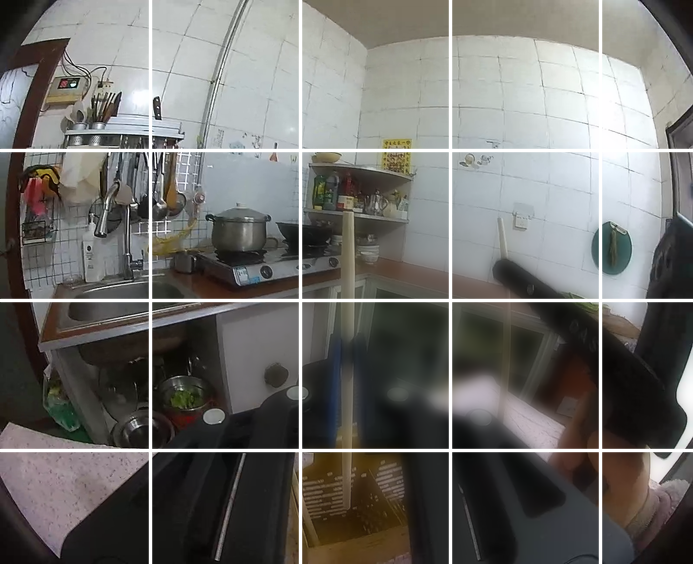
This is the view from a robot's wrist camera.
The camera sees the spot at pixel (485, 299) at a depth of 1.2 metres.
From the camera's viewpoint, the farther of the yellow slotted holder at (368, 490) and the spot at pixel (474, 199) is the spot at pixel (474, 199).
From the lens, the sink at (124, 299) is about 0.7 metres away.
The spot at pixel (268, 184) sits 1.5 metres from the camera.
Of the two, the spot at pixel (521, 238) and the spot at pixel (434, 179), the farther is the spot at pixel (434, 179).
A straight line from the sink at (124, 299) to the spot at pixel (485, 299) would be 1.6 metres long.
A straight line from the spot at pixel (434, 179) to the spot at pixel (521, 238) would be 0.7 metres long.
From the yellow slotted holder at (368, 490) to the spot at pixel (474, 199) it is 1.8 metres.
